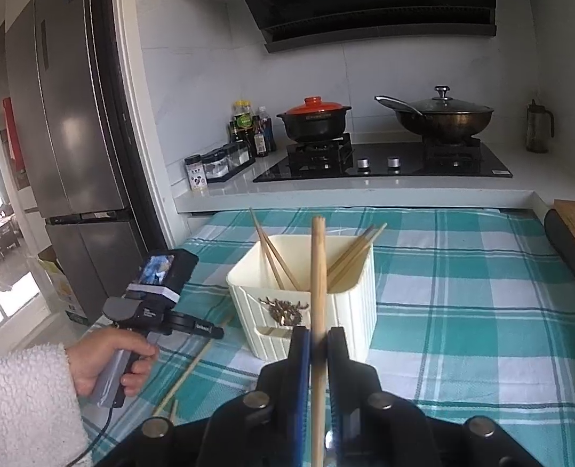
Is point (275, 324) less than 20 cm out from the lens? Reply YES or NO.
NO
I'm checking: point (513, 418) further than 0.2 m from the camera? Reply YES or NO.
YES
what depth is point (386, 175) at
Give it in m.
Roughly 0.839 m
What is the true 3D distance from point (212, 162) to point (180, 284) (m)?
Roughly 0.749 m
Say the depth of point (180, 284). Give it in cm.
Roughly 37.4 cm
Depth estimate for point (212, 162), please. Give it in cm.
Roughly 105.2 cm
